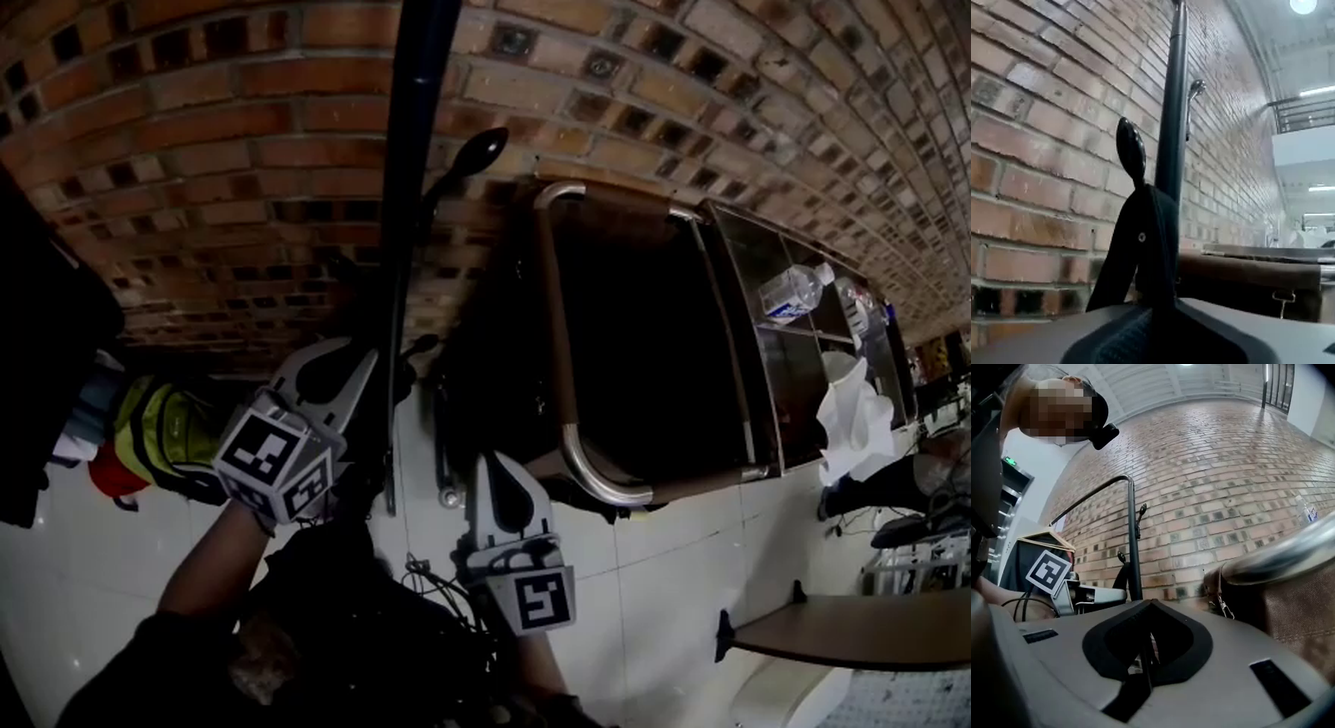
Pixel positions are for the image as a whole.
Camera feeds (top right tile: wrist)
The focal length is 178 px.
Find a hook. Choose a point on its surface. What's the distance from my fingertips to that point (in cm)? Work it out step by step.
Where the fingertips would meet: at (1178, 285), depth ≈ 11.0 cm
Hook: at (1130, 143), depth ≈ 10.7 cm
Forward = object depth − fingertip depth = 10.7 − 11.0 = -0.3 cm
Right of the fingertips ≈ -3.1 cm
Down from the fingertips ≈ -9.1 cm
Total distance = √(forward² + right² + down²) = √((-0.3)² + (-3.1)² + (-9.1)²) = 9.6 cm
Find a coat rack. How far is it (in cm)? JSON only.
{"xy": [1173, 103], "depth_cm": 15.8}
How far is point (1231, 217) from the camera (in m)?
0.944
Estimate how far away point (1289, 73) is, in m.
3.597
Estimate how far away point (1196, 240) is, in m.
0.637
